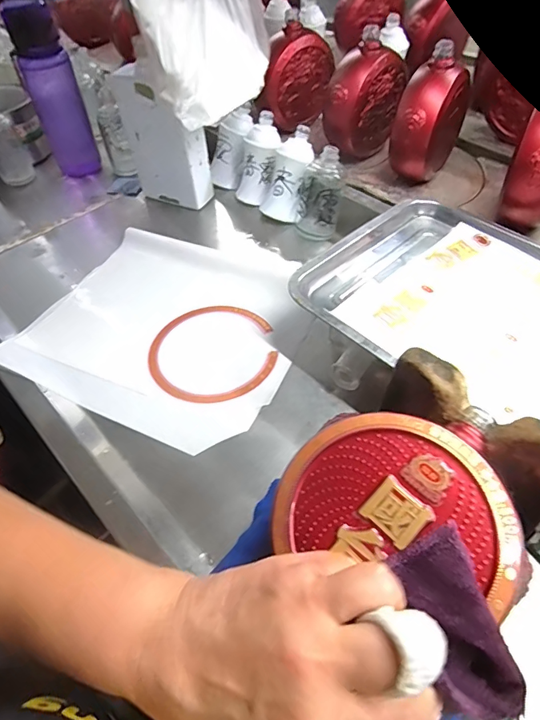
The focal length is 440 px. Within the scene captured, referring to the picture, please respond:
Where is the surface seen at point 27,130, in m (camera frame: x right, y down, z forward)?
(-0.399, -0.377, 0.731)

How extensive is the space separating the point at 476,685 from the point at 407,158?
57.1 centimetres

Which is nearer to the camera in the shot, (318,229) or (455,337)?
(455,337)

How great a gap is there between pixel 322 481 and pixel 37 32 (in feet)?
2.351

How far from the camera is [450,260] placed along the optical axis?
1.617 ft

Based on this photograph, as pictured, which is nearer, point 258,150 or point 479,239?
point 479,239

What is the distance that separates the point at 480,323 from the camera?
1.414 feet

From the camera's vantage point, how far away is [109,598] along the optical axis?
21.2 centimetres

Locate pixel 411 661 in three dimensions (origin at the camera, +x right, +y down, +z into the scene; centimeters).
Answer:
(5.3, 11.4, 16.7)

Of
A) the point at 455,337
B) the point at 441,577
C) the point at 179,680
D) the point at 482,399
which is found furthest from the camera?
the point at 455,337

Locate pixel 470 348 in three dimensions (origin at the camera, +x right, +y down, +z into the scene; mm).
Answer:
(186, -10, 412)

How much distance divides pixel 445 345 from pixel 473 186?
0.343 m

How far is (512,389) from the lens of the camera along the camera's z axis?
0.384m

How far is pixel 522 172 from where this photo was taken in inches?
19.10

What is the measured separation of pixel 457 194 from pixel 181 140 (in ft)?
1.270

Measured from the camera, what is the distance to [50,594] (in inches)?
8.40

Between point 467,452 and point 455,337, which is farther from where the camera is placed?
point 455,337

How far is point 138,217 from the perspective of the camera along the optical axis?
709 millimetres

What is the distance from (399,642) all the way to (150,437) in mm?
294

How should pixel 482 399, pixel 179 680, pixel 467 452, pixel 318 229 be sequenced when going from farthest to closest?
pixel 318 229 > pixel 482 399 > pixel 467 452 > pixel 179 680

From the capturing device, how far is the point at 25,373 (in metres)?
0.472

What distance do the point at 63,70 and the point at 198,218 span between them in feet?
0.941

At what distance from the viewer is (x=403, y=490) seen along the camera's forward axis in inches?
9.80
